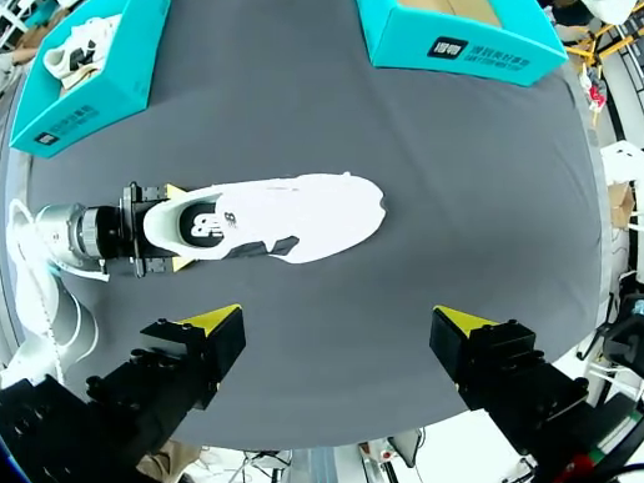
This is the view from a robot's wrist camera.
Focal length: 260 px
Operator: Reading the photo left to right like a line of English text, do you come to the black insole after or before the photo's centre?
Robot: Before.
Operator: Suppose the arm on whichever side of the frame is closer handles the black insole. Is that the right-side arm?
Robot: No.
